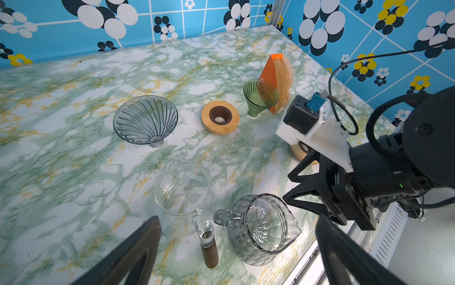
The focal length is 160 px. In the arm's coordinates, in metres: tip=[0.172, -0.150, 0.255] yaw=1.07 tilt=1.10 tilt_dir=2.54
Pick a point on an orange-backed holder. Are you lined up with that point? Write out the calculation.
Orange-backed holder: at (277, 74)
Where the gripper would land, going straight down: (212, 241)
Error right in the picture: about 0.146 m
Error up in the picture: about 0.364 m
Picture right, in the arm's axes = (cos(yaw), sin(yaw)) = (cos(1.07), sin(1.07)) = (0.480, 0.877)
Picture up, in the arm's axes = (-sin(yaw), cos(yaw)) = (-0.877, 0.480)
Move = error right * picture right + error up * picture up = 0.146 * (0.480, 0.877) + 0.364 * (-0.877, 0.480) = (-0.249, 0.303) m
New position = tip + move = (0.172, -0.150) + (-0.249, 0.303) = (-0.077, 0.153) m
Length of the move = sqrt((-0.249)^2 + 0.303^2) = 0.392 m
Lined up (within 0.02 m)? 0.392 >= 0.02, so no
